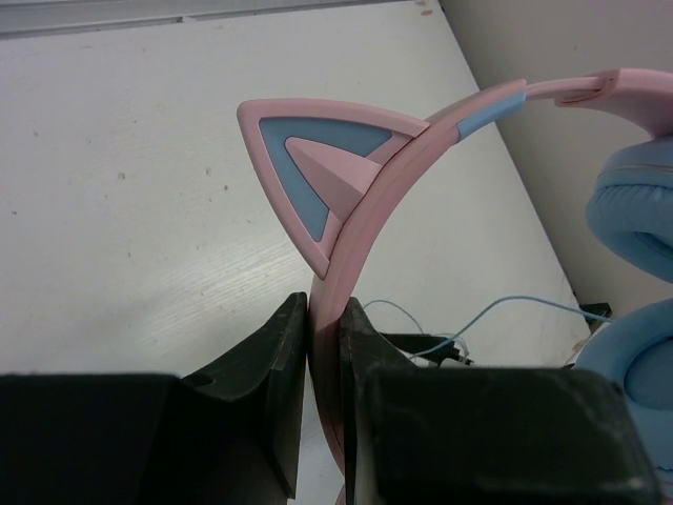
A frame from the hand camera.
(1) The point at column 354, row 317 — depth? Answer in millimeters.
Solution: About 117 mm.
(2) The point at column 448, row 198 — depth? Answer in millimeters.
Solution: About 648 mm.
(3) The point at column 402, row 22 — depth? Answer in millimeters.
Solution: About 689 mm.
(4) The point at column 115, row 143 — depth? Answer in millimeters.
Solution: About 425 mm.
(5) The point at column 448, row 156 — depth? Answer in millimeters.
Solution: About 672 mm.
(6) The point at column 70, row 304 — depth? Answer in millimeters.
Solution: About 377 mm.
